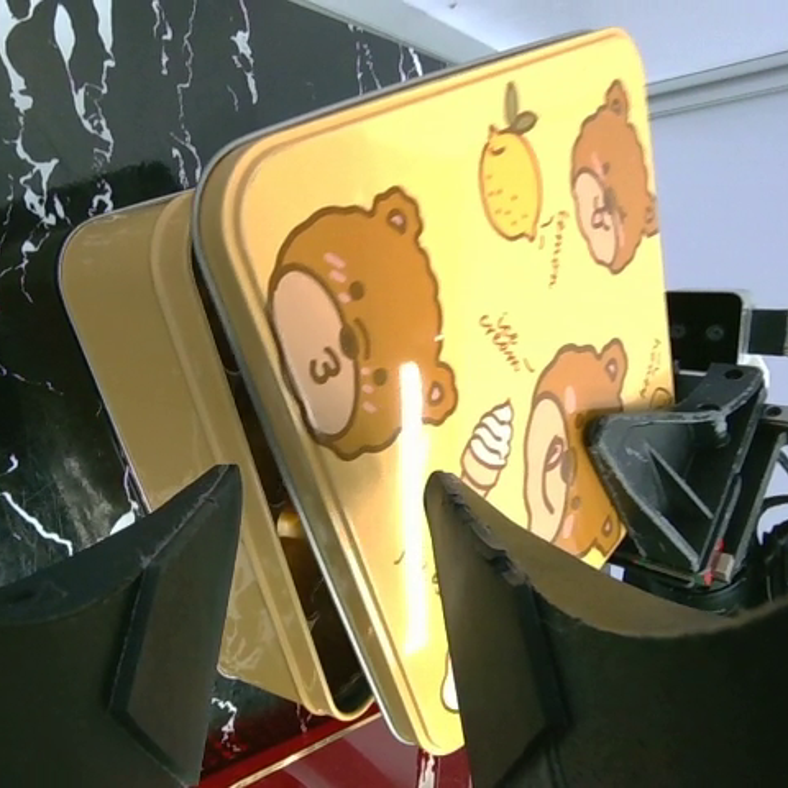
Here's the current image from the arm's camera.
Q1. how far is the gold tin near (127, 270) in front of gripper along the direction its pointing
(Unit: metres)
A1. About 0.050 metres.

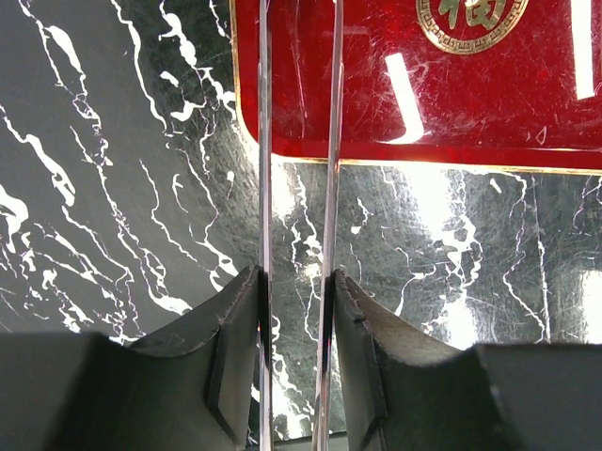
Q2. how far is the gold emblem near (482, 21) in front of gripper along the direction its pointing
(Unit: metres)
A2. About 0.122 metres.

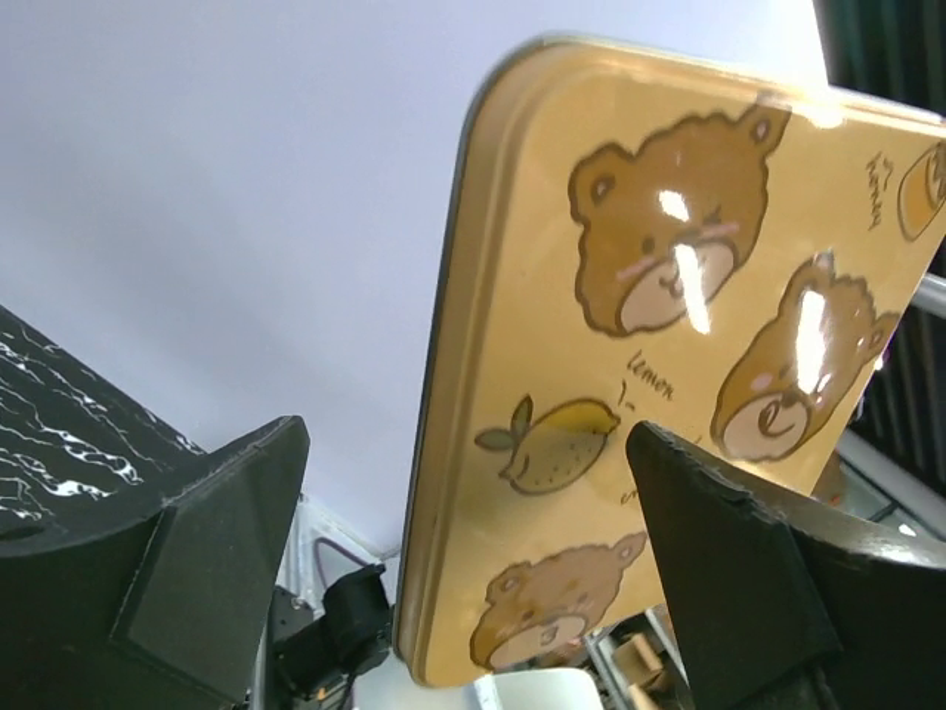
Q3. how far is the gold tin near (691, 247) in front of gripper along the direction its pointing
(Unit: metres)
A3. About 0.024 metres.

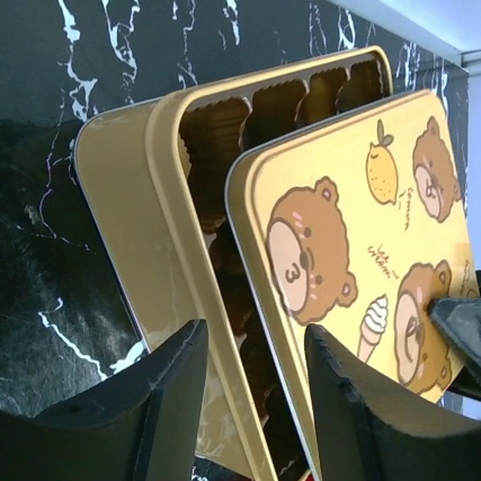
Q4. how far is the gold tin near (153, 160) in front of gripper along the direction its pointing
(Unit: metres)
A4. About 0.030 metres.

